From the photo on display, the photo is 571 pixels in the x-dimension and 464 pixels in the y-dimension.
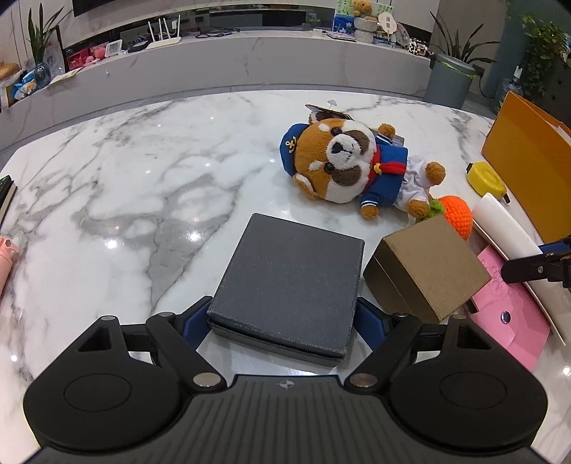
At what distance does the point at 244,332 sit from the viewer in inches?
4.46

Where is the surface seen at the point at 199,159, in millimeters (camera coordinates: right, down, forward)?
(-85, -78, 243)

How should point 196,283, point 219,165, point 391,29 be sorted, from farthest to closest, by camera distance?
1. point 391,29
2. point 219,165
3. point 196,283

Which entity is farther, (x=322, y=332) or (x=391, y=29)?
(x=391, y=29)

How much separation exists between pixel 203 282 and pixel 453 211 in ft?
0.604

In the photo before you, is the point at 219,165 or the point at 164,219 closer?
the point at 164,219

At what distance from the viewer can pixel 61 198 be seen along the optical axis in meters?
0.207

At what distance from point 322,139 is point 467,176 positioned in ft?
0.636

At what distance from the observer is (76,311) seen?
0.143 m

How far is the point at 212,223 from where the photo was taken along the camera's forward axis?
19.6 centimetres

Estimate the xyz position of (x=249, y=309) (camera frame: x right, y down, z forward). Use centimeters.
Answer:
(-1.6, 3.1, 11.6)

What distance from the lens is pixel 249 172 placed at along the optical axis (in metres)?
0.233

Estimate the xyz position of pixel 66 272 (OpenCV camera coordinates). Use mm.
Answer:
(-177, 26, 160)

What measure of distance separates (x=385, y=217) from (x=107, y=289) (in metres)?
0.221

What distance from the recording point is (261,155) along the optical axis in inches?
9.81

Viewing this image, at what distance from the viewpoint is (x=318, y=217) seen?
0.204 m

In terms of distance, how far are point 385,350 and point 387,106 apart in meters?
0.384

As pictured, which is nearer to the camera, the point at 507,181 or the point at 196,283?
the point at 196,283

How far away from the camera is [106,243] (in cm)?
17.9

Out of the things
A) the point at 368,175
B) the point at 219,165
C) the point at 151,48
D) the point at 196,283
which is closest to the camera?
the point at 196,283

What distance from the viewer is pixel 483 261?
164mm

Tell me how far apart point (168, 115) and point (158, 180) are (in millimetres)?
140

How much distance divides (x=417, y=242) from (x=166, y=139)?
0.270 meters
